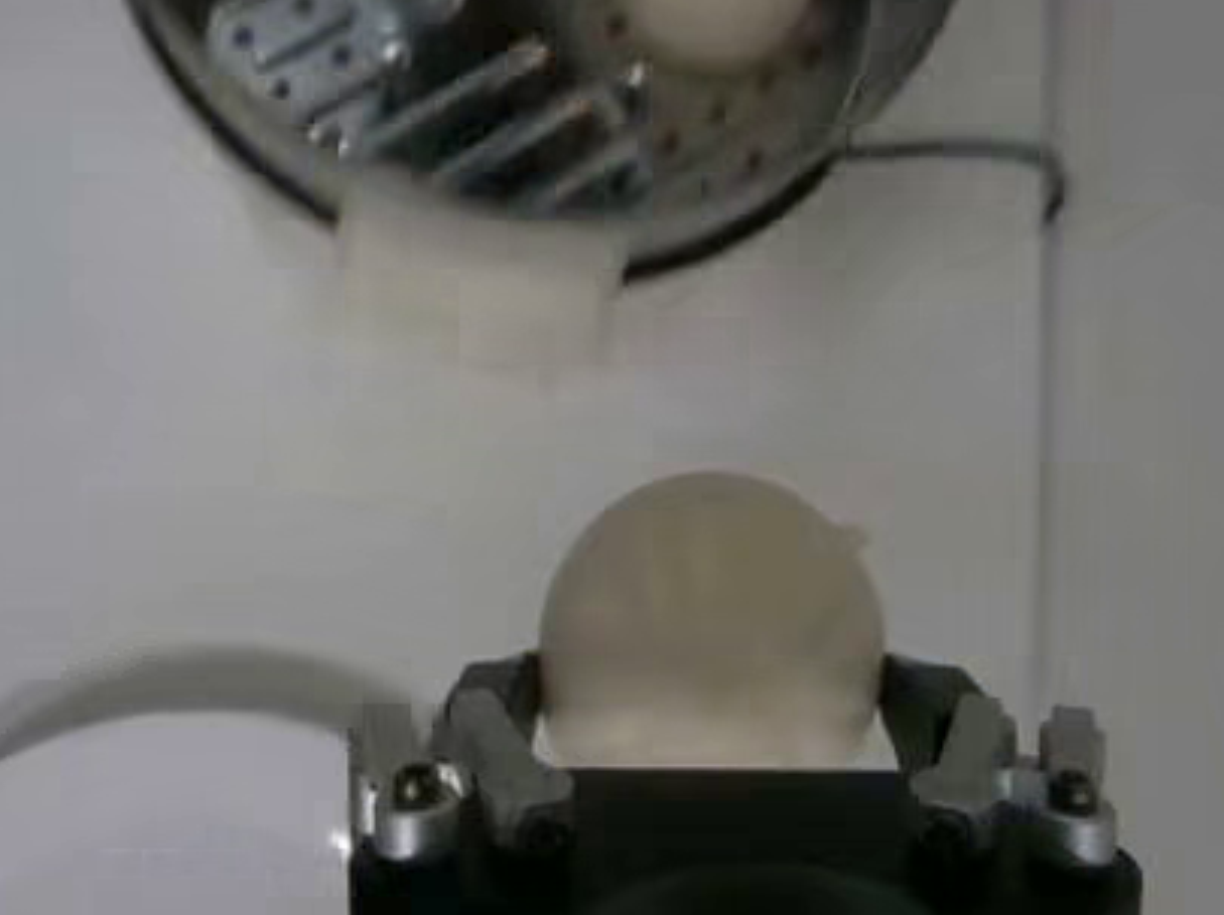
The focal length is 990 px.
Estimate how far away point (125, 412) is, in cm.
45.3
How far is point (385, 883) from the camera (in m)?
0.14
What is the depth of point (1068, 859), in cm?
14.6
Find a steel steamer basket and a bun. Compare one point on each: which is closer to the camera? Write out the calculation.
Steel steamer basket: at (542, 19), depth ≈ 36.8 cm
Bun: at (708, 620), depth ≈ 22.2 cm
Comparison: 22.2 < 36.8
Closer: bun
